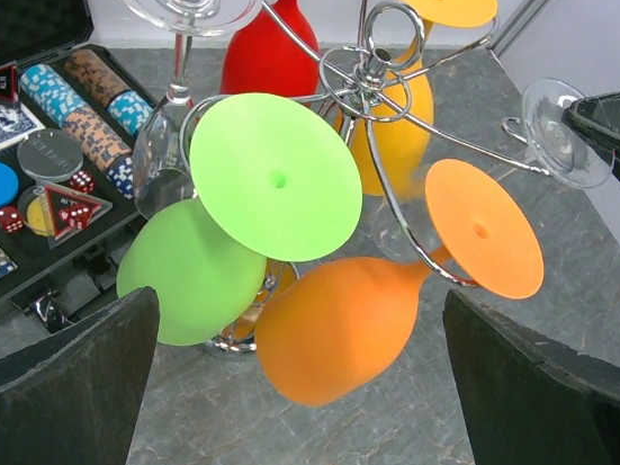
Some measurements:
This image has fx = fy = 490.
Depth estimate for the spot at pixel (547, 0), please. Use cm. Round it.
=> approximately 89 cm
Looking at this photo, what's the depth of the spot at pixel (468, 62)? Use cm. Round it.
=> approximately 91 cm
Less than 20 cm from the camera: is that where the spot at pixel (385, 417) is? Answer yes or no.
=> no
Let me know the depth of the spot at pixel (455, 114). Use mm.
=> approximately 820 mm
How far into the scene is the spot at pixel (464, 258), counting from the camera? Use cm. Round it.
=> approximately 21 cm
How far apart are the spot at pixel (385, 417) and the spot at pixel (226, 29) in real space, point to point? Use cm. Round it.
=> approximately 43 cm
